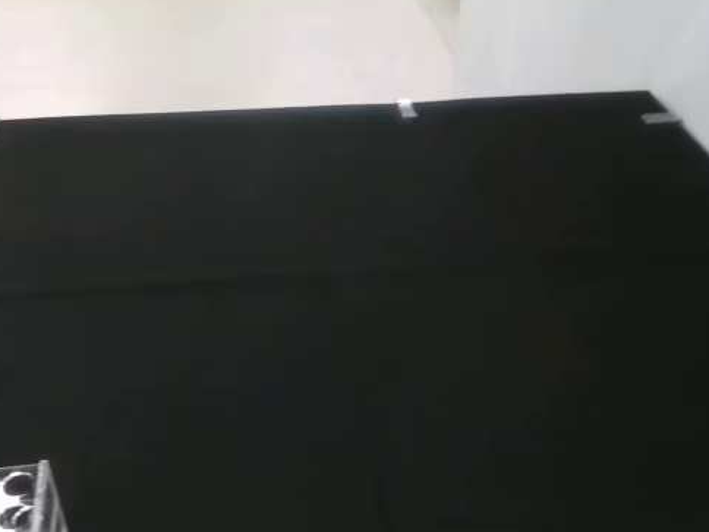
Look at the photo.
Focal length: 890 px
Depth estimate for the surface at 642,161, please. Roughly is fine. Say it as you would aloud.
one hundred six centimetres
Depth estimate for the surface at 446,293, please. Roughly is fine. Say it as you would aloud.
eighty-four centimetres
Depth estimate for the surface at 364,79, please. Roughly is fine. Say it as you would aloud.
two hundred seventy-four centimetres
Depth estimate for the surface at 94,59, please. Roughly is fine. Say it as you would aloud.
two hundred seventy-eight centimetres
